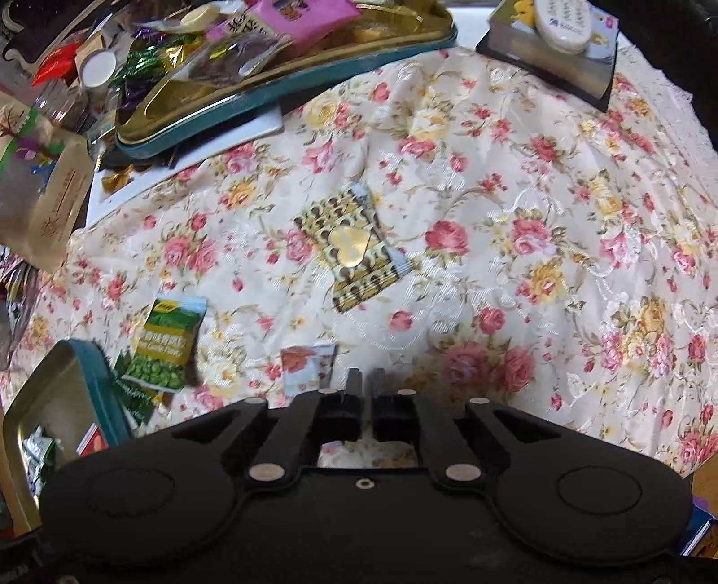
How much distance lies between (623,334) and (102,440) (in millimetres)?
429

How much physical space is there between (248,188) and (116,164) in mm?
172

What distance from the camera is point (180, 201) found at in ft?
0.800

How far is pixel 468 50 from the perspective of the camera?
21.4 cm

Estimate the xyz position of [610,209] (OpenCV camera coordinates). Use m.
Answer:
(0.175, -0.062, 0.189)

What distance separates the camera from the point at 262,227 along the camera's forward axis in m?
0.228

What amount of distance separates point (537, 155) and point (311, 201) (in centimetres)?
16.5

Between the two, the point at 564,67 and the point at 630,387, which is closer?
the point at 630,387

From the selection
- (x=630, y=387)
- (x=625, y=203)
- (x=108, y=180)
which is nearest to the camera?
(x=630, y=387)

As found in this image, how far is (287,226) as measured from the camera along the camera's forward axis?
225 millimetres

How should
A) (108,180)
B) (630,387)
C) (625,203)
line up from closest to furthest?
(630,387), (625,203), (108,180)

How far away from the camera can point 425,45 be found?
205mm

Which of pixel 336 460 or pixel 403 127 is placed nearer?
pixel 336 460

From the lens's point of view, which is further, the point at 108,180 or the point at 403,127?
the point at 108,180

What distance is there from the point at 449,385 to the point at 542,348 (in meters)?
0.061

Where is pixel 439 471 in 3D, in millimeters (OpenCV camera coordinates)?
(14, 34, 57)

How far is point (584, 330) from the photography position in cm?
18.1

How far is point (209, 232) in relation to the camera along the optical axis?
0.234 m

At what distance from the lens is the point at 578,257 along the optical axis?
0.612ft

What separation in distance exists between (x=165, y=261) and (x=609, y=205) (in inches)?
13.59

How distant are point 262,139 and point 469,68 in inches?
6.86

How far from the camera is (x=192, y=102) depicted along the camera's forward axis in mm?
194

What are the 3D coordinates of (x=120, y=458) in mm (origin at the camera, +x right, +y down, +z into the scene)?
(-51, 34, 48)
